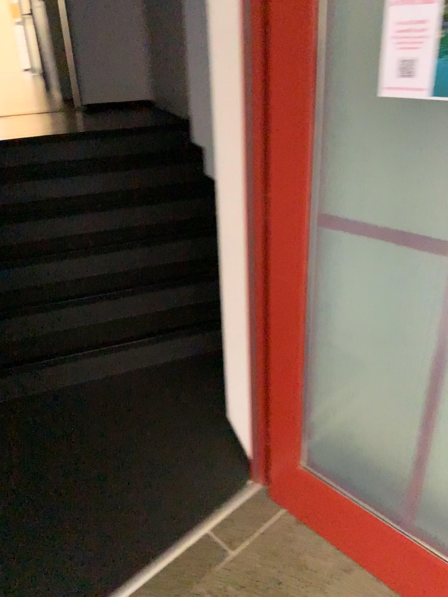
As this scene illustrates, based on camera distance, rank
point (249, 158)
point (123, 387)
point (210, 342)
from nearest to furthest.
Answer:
point (249, 158)
point (123, 387)
point (210, 342)

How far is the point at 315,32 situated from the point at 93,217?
2195 mm

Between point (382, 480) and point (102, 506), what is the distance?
1018 mm

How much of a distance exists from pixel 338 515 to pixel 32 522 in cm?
109

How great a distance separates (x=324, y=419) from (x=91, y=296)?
161 centimetres

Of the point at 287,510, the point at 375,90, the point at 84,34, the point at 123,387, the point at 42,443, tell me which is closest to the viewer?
the point at 375,90

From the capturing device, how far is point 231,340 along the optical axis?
2.02 meters

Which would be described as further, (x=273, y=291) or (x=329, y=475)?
(x=329, y=475)

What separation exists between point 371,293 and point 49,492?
4.73 ft

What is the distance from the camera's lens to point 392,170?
1.36 m

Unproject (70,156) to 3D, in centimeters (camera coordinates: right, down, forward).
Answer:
(-101, -89, 329)

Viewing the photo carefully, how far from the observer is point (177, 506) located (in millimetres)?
1841

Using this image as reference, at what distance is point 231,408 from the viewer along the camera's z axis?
7.05 ft

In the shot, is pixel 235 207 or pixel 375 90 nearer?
pixel 375 90

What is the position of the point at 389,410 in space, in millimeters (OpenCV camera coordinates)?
(461, 328, 1382)

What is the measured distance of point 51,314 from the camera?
8.75 ft

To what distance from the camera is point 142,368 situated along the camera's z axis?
2605 mm

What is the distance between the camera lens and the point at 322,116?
47.7 inches

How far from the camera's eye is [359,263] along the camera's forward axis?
1.37m

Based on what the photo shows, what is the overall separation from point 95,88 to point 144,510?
3.70 meters

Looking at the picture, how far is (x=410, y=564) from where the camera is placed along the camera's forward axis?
1.45m

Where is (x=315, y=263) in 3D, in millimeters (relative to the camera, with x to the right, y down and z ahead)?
(266, -82, 1443)

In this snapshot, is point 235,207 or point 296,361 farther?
point 235,207
